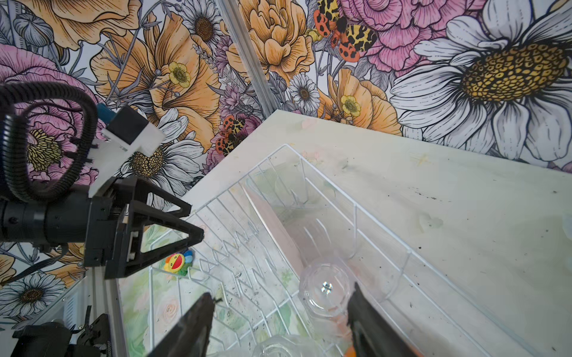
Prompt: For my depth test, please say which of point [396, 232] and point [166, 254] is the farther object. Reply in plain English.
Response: When point [396, 232] and point [166, 254] are compared by camera distance, the farther is point [396, 232].

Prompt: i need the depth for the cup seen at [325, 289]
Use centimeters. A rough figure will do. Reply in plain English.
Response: The camera sees the cup seen at [325, 289] at a depth of 23 centimetres.

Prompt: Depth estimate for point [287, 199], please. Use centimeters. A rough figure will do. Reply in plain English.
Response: The distance between the lens and point [287, 199] is 48 centimetres.

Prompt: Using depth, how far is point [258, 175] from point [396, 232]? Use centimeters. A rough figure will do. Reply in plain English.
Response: The 3D distance between point [258, 175] and point [396, 232] comes to 36 centimetres.

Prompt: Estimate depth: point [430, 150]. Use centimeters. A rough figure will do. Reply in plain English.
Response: The depth of point [430, 150] is 41 centimetres.

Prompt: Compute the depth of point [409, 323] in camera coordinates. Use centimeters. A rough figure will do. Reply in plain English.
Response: Looking through the camera, point [409, 323] is about 27 centimetres away.

